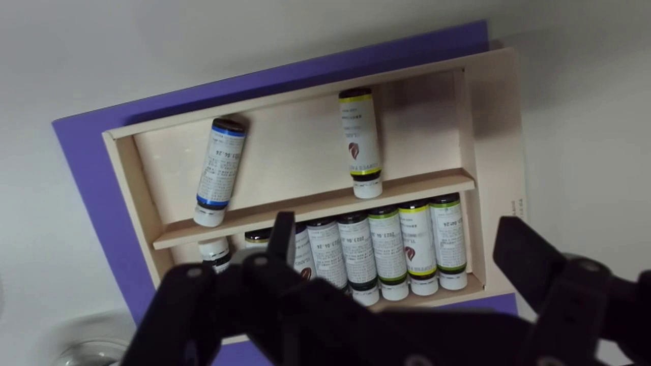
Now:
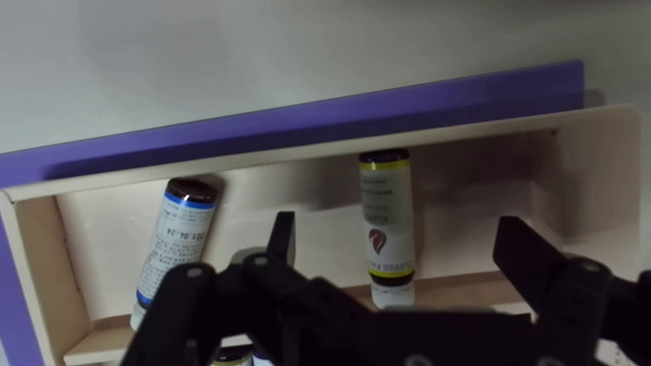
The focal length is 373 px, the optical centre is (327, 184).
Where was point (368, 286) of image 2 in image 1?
[351, 187]
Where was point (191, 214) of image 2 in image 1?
[231, 140]
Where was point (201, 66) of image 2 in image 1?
[226, 40]
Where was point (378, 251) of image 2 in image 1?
[355, 157]
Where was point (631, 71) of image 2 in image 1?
[520, 26]
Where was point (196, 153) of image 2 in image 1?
[227, 102]
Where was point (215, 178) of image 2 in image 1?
[242, 117]
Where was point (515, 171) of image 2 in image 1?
[445, 100]
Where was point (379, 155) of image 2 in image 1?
[351, 92]
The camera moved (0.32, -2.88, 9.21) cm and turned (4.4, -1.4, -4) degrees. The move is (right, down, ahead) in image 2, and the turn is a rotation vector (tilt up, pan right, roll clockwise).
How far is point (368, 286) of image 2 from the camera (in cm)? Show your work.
Same point in image 1: (351, 187)
Lens distortion: small
Without the rotation = (351, 187) rotated by (-4.4, 1.4, 4) degrees = (359, 218)
Disparity in y = 218 - 286 = -68 px
Pixels from centre = 218 - 184 = 34 px
Depth = (focal length * move down - pixels from centre * move ahead) / disparity = (373 * (-2.88) - 34 * 9.21) / (-68) = (-1074.24 - 313.14) / (-68) = -1387.38 / (-68) = 20.4 cm
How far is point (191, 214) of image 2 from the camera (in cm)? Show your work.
Same point in image 1: (231, 140)
Lens distortion: small
Without the rotation = (231, 140) rotated by (-4.4, 1.4, 4) degrees = (244, 163)
Disparity in x = 244 - 191 = 53 px
Pixels from centre = 244 - 327 = -83 px
Depth = (focal length * move right - pixels from centre * move ahead) / disparity = (373 * 0.32 - (-83) * 9.21) / 53 = (119.36 - (-764.43)) / 53 = 883.79 / 53 = 16.7 cm
